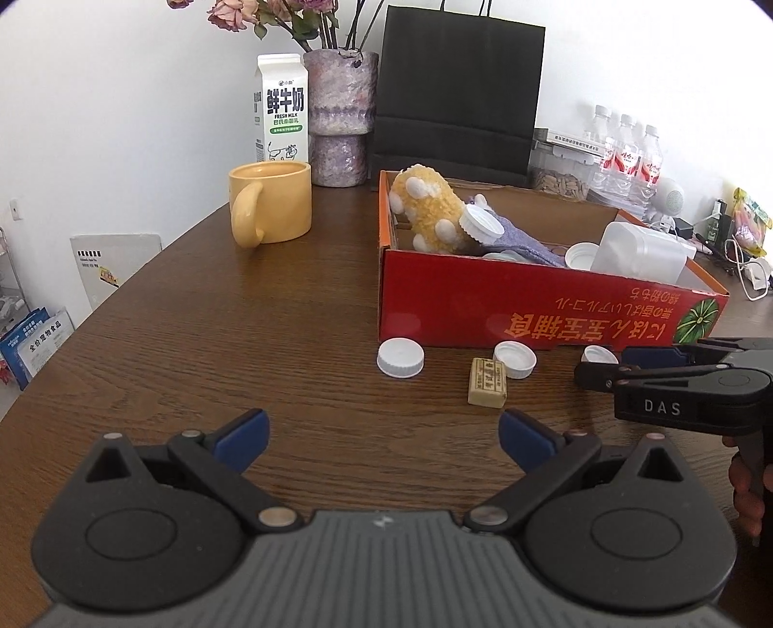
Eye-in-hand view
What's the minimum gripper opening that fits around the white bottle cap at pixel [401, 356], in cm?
That'd be about 2.9 cm.
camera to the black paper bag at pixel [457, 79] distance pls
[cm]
Roughly 46.0 cm from the viewpoint.
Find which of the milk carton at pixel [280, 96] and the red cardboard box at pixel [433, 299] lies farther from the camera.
The milk carton is deeper.
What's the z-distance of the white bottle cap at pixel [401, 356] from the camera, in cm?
Roughly 22.5 cm from the viewpoint.
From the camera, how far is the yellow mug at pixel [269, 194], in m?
0.343 m or so.
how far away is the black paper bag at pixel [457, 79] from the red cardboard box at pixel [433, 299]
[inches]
The distance is about 17.4 in.
